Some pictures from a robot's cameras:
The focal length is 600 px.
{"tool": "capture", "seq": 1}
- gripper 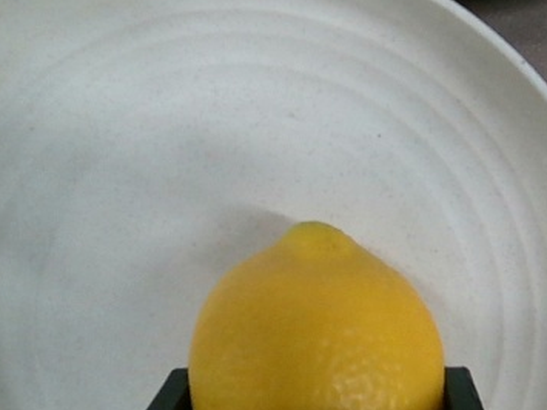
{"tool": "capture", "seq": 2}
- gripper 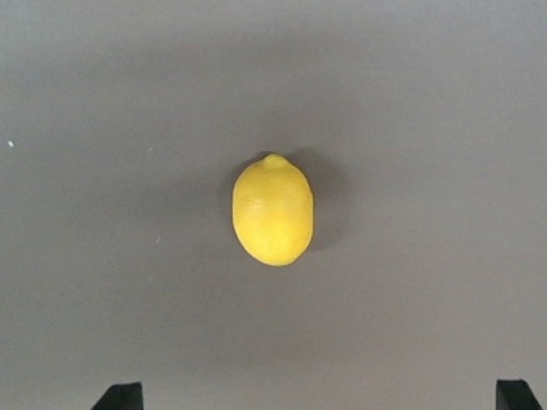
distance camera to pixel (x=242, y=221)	47.0cm
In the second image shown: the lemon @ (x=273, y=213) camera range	45.7cm
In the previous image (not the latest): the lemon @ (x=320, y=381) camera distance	12.4cm
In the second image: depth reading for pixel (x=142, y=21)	48.3cm
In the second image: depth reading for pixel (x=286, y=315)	55.7cm
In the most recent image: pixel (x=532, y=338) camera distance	52.9cm
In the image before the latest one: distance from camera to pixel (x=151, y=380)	19.5cm
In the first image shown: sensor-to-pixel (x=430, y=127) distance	16.5cm
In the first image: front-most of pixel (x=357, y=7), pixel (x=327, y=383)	Pixel (x=327, y=383)
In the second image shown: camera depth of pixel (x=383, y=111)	47.7cm
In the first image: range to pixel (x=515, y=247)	16.4cm
